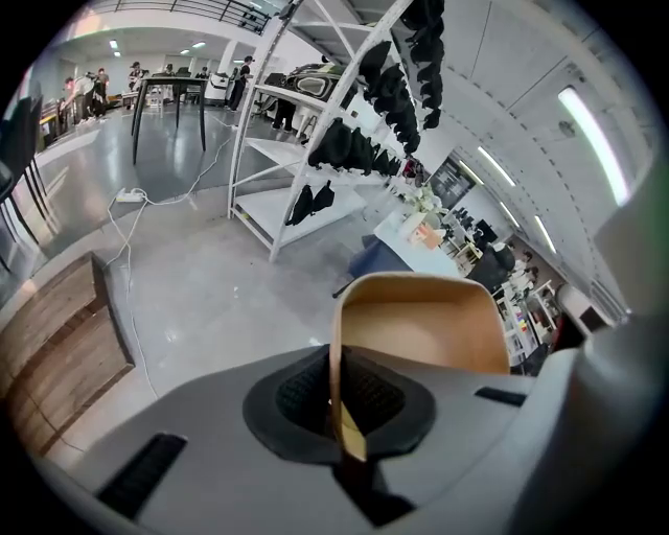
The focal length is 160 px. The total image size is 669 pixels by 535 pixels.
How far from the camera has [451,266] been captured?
108.6cm

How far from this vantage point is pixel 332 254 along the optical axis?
5.152ft

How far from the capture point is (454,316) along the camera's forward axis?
160 millimetres

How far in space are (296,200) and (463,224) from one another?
5790 mm

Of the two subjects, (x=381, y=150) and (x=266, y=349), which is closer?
(x=266, y=349)

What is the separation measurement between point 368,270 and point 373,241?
180 millimetres

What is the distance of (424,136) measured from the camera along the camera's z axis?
385.6 centimetres

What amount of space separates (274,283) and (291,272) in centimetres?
17.5

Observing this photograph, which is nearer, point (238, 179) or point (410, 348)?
point (410, 348)

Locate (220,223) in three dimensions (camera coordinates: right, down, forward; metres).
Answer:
(-0.954, -0.379, 1.148)

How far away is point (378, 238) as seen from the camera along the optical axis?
76.0 centimetres

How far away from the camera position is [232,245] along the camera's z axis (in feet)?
3.608

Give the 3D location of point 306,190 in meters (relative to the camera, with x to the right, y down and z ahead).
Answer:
(-0.140, -0.414, 0.793)

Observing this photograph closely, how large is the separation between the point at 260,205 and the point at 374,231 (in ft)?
3.295

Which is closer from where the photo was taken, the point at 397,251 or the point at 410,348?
the point at 410,348

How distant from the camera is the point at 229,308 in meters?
0.845

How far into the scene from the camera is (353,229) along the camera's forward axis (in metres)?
2.092

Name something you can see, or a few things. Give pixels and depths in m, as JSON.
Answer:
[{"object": "container", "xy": [419, 339], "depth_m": 0.156}]
